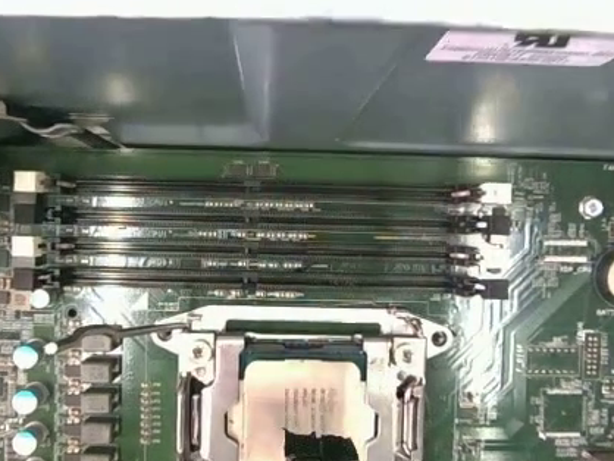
What's the range from the camera to point (169, 103)? Roughly is fine.
15 centimeters
The green circuit board seen at (550, 379) — depth? Roughly is fine.
21 centimeters
Which is farther from the spot the photo was taken from, point (300, 416) or point (199, 65)?
point (300, 416)
From this vantage point, how far off is point (197, 322)? Roughly is fine.
20 centimeters
how far apart the green circuit board seen at (550, 379) and the chip seen at (307, 404)
Roughly is fine.
9 centimeters
Need depth of the chip seen at (307, 404) from the camera. Roughly is fine.
19 centimeters
Find the depth of point (613, 413). Roughly is fine.
21 centimeters
What distance is point (392, 37) from the camera at? Roughly is fine.
9 centimeters
